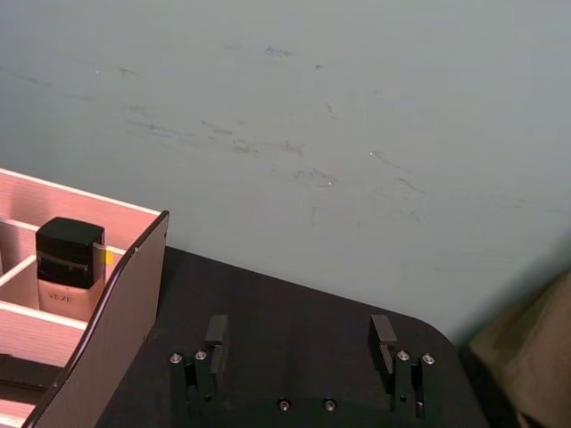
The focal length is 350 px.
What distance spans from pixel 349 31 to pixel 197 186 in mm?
266

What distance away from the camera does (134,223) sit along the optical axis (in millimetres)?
319

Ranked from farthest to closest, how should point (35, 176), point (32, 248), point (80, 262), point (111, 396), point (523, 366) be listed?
point (35, 176), point (523, 366), point (111, 396), point (32, 248), point (80, 262)

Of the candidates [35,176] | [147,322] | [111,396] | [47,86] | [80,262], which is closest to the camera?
[80,262]

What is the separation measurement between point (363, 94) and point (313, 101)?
0.189ft

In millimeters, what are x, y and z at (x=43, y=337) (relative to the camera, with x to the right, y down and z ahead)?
(-161, 83, 233)

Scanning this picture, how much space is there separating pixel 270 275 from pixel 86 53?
0.37 m

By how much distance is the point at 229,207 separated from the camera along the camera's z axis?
1.589 ft

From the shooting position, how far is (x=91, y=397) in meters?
0.25

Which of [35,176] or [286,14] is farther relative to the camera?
[35,176]

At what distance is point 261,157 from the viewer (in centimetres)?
44.9

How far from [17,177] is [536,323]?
0.55 metres

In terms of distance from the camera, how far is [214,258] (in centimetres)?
52.4

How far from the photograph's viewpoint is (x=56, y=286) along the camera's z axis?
0.831 ft

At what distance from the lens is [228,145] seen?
447mm

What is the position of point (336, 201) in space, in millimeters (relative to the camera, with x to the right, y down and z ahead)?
(70, -17, 463)

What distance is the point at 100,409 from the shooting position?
278 millimetres

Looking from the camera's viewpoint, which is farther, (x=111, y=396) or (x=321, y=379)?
(x=321, y=379)

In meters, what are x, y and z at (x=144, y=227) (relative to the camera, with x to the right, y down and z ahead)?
(-0.127, 0.012, 0.321)

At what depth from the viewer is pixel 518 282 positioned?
1.604 feet

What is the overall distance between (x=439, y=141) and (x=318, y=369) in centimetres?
29.7

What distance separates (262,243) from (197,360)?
0.37 m

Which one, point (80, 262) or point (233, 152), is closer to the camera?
point (80, 262)
